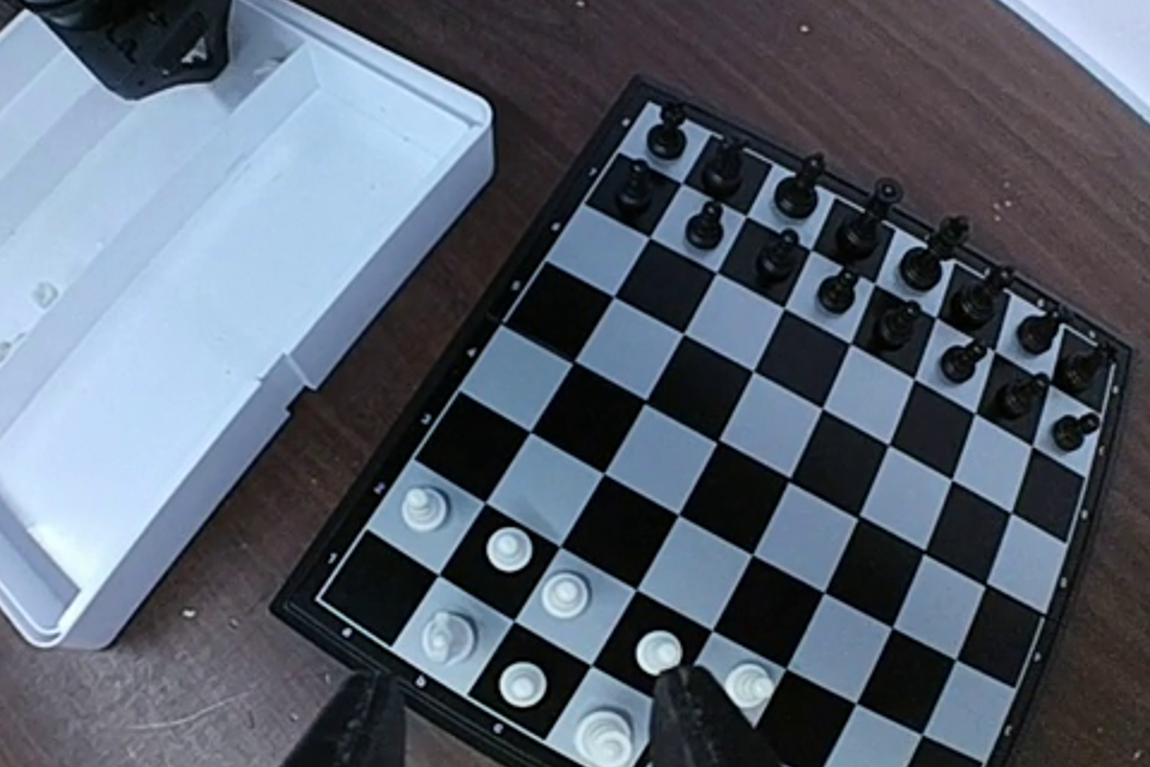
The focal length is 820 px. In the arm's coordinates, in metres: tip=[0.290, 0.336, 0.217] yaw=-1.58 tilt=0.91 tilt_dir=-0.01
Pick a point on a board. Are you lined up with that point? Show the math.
Board: at (767, 427)
Going straight down, the gripper lands at: (533, 693)
Gap right in the picture ≈ 0.092 m
Gap up in the picture ≈ 0.094 m
Picture right, in the arm's axes = (cos(yaw), sin(yaw)) = (cos(-1.58), sin(-1.58)) = (-0.009, -1.000)
Picture up, in the arm's axes = (-sin(yaw), cos(yaw)) = (1.000, -0.009)
Move = gap right · picture right + gap up · picture up = 0.092 · (-0.009, -1.000) + 0.094 · (1.000, -0.009) = (0.093, -0.093) m
Target = tip + move = (0.290, 0.336) + (0.093, -0.093) = (0.383, 0.243) m
Distance to move = √(0.093² + (-0.093)²) = 0.132 m
Lined up (within 0.02 m)? 0.132 ≥ 0.02, so no
